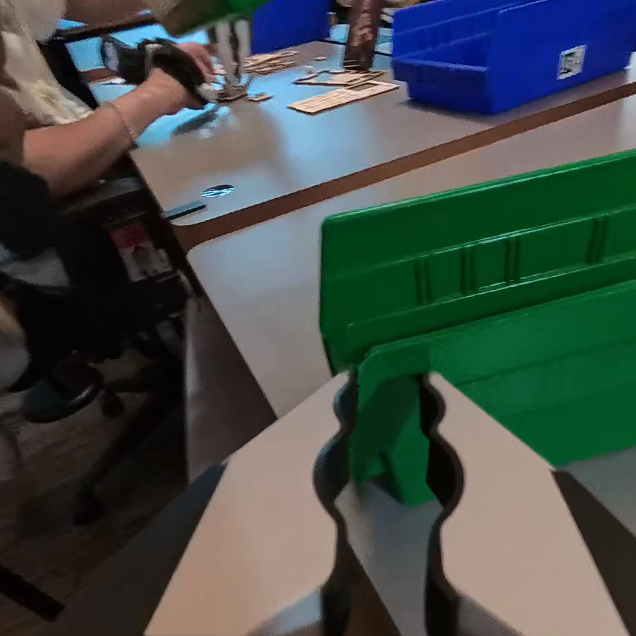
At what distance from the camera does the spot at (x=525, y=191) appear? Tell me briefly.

The estimated depth of the spot at (x=525, y=191) from the camera is 22.1 centimetres.

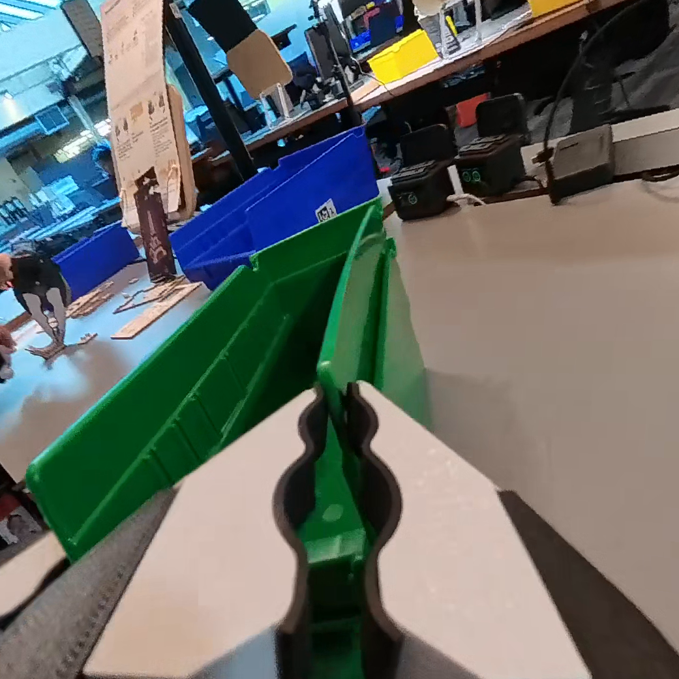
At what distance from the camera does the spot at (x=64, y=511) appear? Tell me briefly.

The estimated depth of the spot at (x=64, y=511) from the camera is 16.1 centimetres.

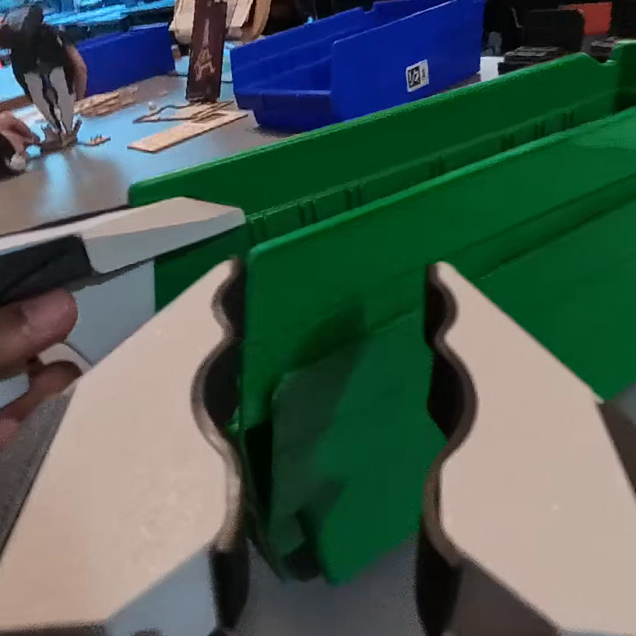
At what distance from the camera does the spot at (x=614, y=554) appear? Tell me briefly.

The estimated depth of the spot at (x=614, y=554) from the camera is 6.9 centimetres.

